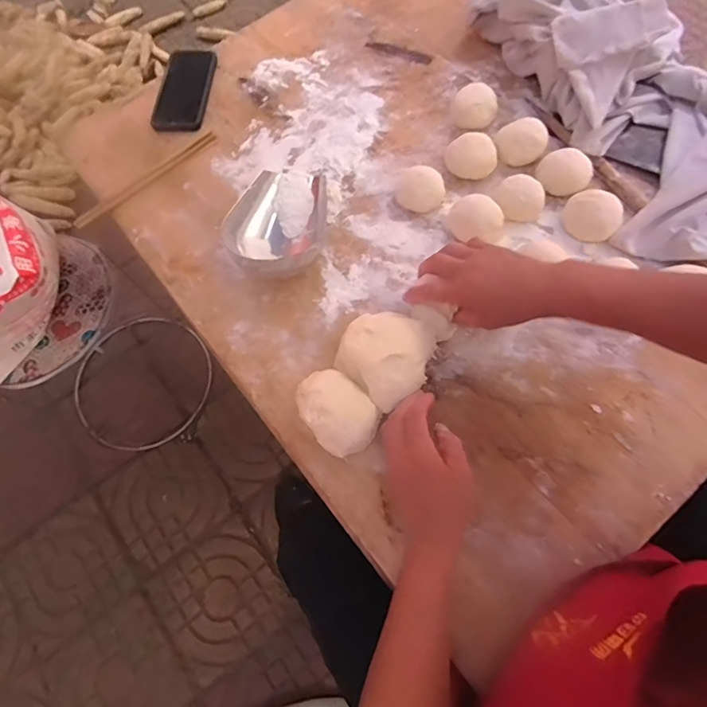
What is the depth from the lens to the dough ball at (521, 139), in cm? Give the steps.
Edges: (494, 141), (548, 141)
Real size across the line of sight ≈ 7.5 cm
Size in the image = 548 - 494 = 54 px
Focal length ≈ 470 px
Depth = focal length × real size / size in the image = 470 × 7.5 / 54 = 65.3 cm
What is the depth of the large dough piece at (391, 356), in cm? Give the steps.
Edges: (351, 321), (420, 388)
Real size across the line of sight ≈ 10.9 cm
Size in the image = √((420 - 351)² + (388 - 321)²) = 96 px
Depth = focal length × real size / size in the image = 470 × 10.9 / 96 = 53.4 cm
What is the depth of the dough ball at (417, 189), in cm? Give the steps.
Edges: (394, 190), (445, 190)
Real size across the line of sight ≈ 6.9 cm
Size in the image = 445 - 394 = 51 px
Depth = focal length × real size / size in the image = 470 × 6.9 / 51 = 63.6 cm
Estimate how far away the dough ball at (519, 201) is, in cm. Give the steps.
Edges: (492, 196), (545, 196)
Real size across the line of sight ≈ 6.9 cm
Size in the image = 545 - 492 = 53 px
Depth = focal length × real size / size in the image = 470 × 6.9 / 53 = 61.2 cm
